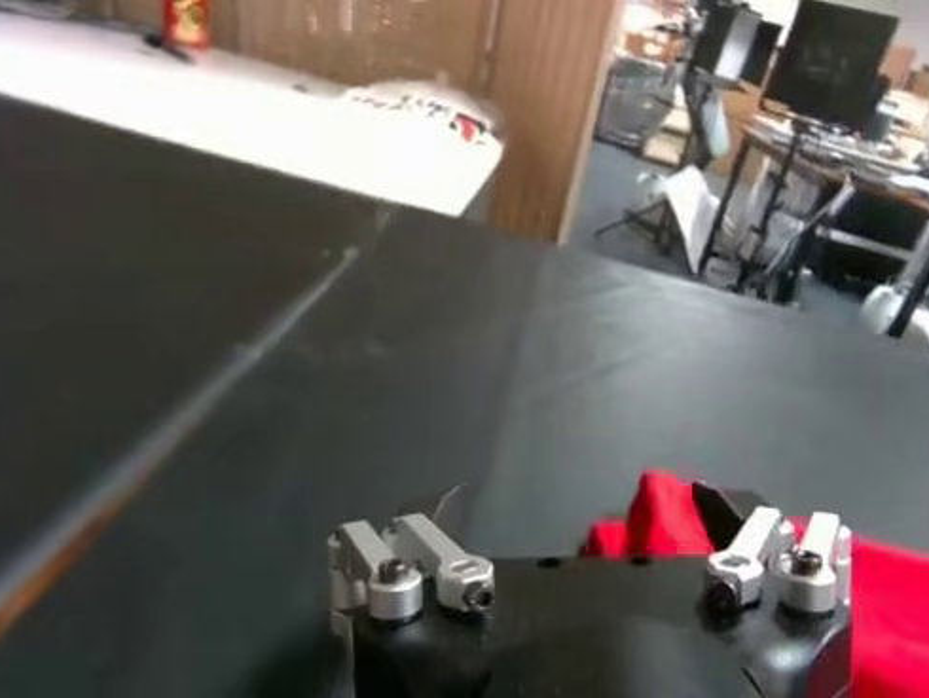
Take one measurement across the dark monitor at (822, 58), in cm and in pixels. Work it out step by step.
True span ≈ 30.9 cm
Endpoints: (784, 47), (877, 74)
Span in pixels = √((877 − 784)² + (74 − 47)²) = 97 px
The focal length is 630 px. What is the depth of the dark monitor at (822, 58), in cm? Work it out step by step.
Depth = focal length × true span / span in pixels = 630 × 30.9 / 97 = 200.7 cm
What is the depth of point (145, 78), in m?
0.805
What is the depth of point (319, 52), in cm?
124.4
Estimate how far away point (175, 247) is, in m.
0.418
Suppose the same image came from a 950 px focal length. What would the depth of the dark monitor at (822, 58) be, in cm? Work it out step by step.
Depth = focal length × true span / span in pixels = 950 × 30.9 / 97 = 302.6 cm
